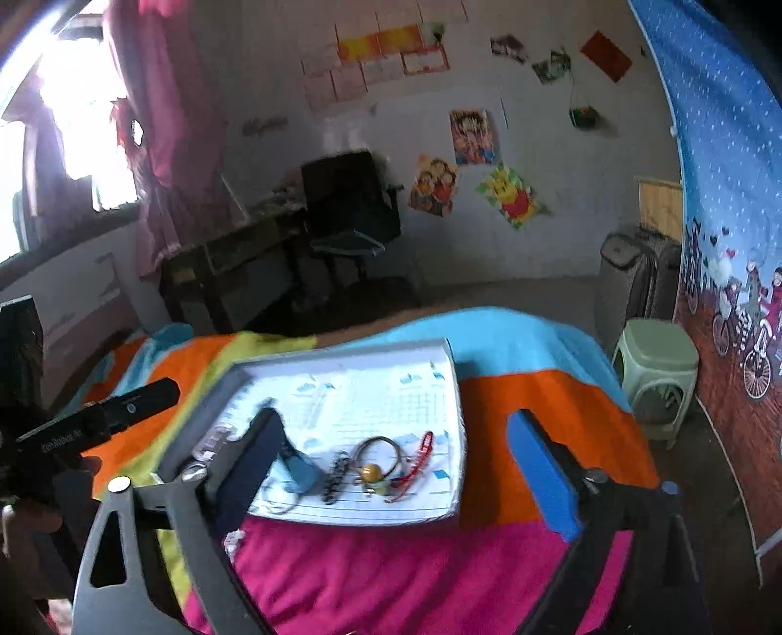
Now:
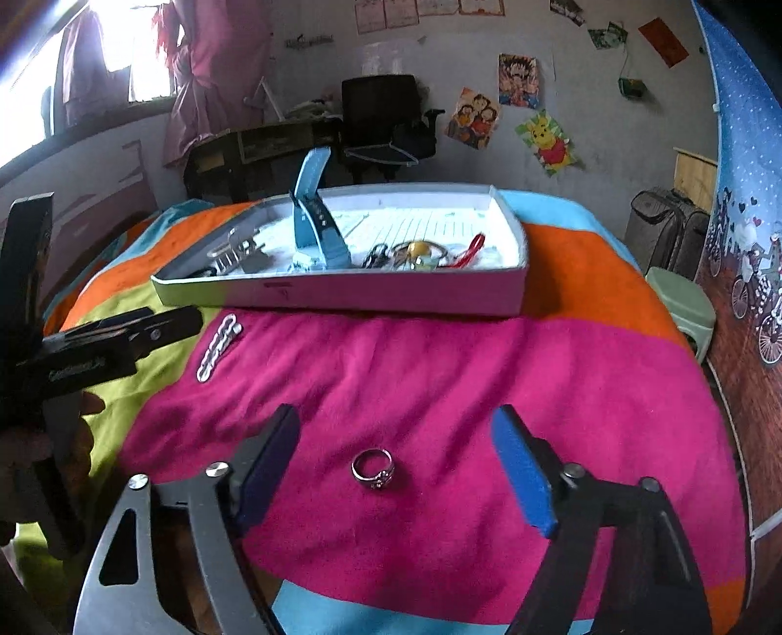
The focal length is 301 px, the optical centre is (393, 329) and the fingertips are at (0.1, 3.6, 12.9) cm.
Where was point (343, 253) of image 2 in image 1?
[309, 472]
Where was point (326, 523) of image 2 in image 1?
out of view
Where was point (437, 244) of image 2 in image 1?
[392, 440]
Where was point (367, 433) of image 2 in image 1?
[347, 622]
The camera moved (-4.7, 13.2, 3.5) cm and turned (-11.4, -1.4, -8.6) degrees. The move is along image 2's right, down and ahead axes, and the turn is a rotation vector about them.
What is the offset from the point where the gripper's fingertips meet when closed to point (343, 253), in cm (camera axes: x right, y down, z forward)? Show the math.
Match in image 1: (309, 472)
Lens distortion: too large to triangulate
Depth by eye ≈ 23.4 cm
Right of the camera ≈ -4.0 cm
Down from the camera ≈ -6.1 cm
From the fingertips = (right, down, depth) − fingertips = (-4.0, -6.1, 23.4) − (0.1, 3.6, 12.9) = (-4.1, -9.7, 10.5) cm
Would the fingertips close on that exact spot? no
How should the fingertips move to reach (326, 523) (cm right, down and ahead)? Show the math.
Match in image 1: out of view, so can't triangulate
Depth by eye ≈ 11.3 cm
Right of the camera ≈ -3.0 cm
Down from the camera ≈ 8.8 cm
From the fingertips = (right, down, depth) − fingertips = (-3.0, 8.8, 11.3) − (0.1, 3.6, 12.9) = (-3.1, 5.2, -1.6) cm
Would the fingertips close on that exact spot? no
